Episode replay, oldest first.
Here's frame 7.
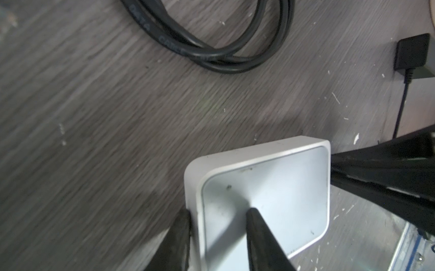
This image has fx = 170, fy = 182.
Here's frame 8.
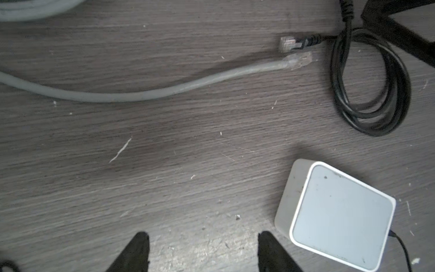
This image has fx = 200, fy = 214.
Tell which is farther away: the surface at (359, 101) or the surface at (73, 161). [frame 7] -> The surface at (359, 101)
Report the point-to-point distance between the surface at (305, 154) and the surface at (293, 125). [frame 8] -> Roughly 0.029 meters
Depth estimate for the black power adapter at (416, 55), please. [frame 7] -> Roughly 0.184 meters
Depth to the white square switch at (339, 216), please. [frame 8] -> Roughly 0.184 meters
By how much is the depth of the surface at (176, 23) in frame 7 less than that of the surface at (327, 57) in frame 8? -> 0.133 meters
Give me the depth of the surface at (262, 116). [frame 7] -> Roughly 0.121 meters
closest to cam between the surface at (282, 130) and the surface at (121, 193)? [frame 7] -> The surface at (121, 193)
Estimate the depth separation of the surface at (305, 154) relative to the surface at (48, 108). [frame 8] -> Roughly 0.068 meters
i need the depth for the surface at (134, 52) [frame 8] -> Roughly 0.151 meters
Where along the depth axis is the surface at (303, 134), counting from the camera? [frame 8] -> Roughly 0.200 meters
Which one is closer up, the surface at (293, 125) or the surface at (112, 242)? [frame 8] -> The surface at (112, 242)
